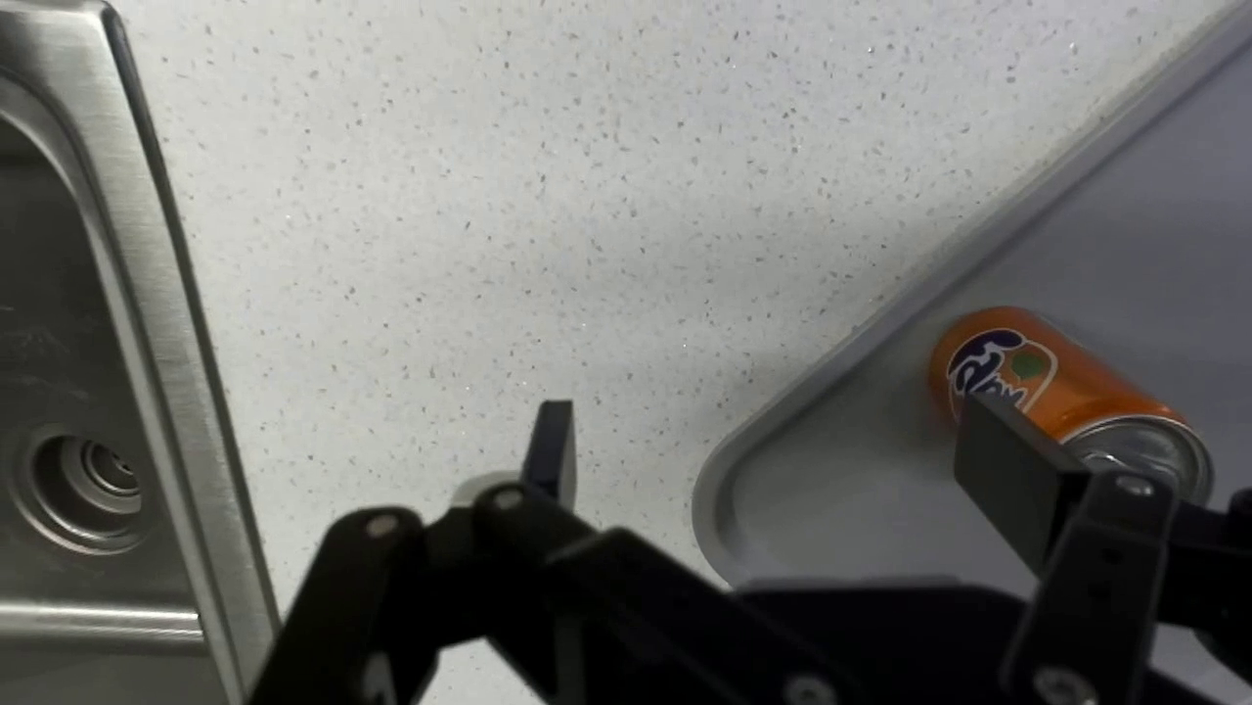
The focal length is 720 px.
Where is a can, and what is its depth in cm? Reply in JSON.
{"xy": [1006, 355], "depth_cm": 27.9}
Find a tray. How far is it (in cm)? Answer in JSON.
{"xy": [827, 502], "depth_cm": 35.9}
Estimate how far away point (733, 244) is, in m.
0.320
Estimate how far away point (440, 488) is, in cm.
37.6
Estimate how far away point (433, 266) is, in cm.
33.3
